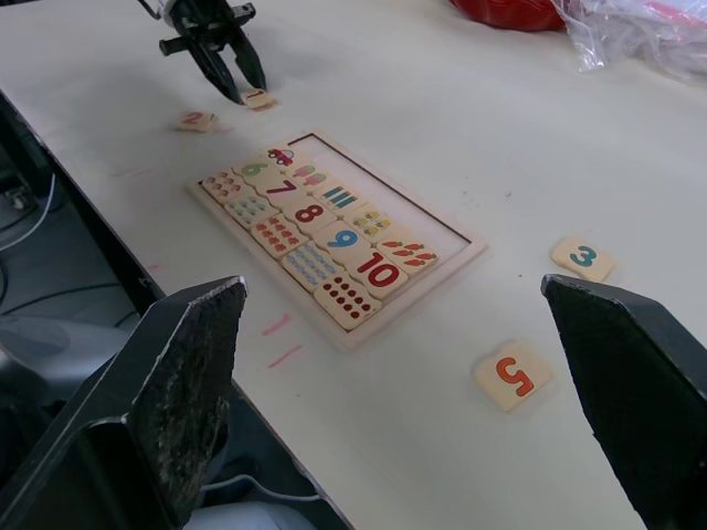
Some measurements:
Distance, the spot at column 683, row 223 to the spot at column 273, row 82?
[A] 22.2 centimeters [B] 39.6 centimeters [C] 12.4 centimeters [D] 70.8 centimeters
B
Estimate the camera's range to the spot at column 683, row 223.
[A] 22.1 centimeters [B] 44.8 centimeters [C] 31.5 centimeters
C
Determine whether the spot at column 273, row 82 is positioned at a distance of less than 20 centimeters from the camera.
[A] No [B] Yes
A
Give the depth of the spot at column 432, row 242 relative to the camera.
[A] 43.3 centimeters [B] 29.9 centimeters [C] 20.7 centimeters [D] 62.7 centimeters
B
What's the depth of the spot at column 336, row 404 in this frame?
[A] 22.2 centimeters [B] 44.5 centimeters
A
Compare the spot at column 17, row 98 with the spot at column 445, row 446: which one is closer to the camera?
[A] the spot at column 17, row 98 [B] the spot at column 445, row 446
B
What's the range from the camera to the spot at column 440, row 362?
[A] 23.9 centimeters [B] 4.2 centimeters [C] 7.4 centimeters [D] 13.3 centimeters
A
